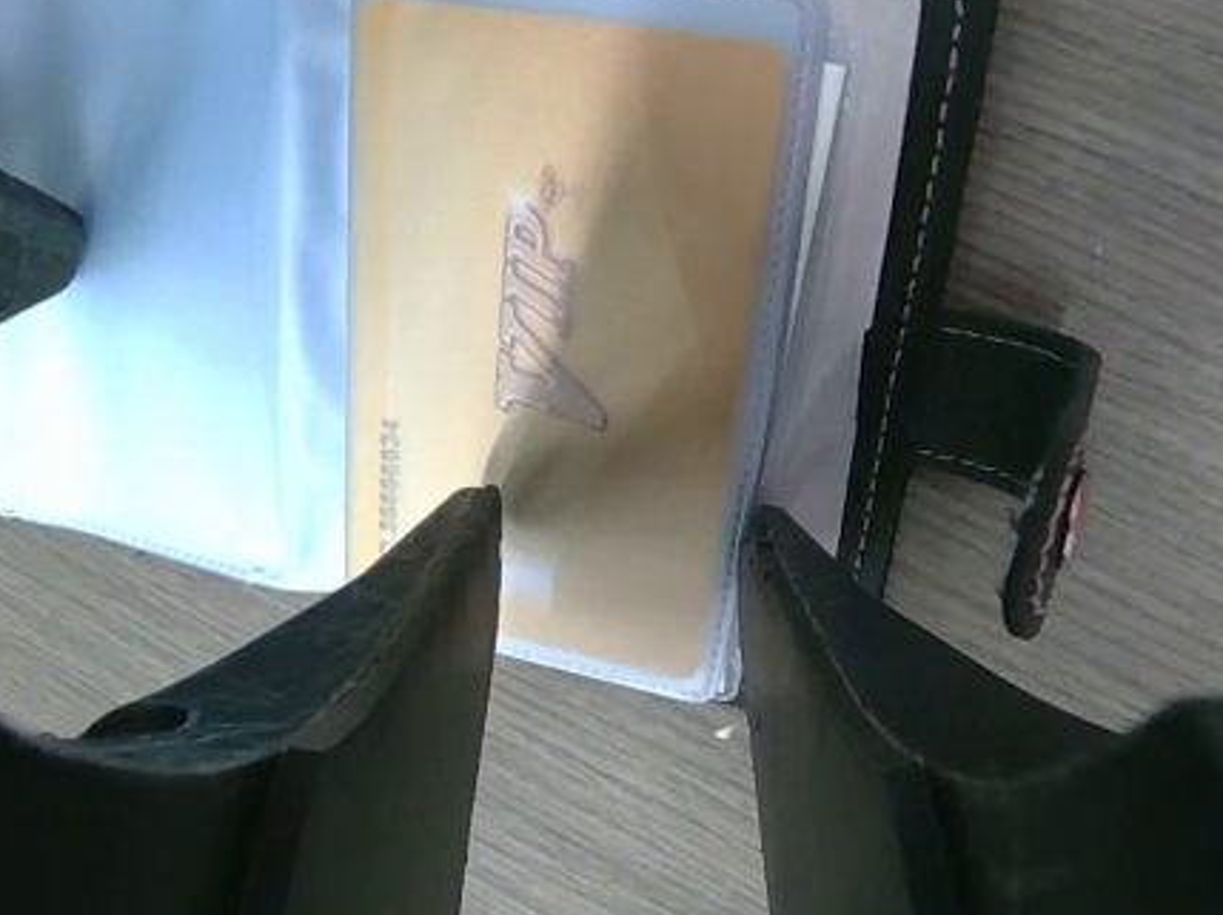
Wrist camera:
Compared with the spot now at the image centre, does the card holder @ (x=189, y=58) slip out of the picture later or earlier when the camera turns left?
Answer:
later
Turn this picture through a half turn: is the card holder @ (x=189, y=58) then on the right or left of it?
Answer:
right
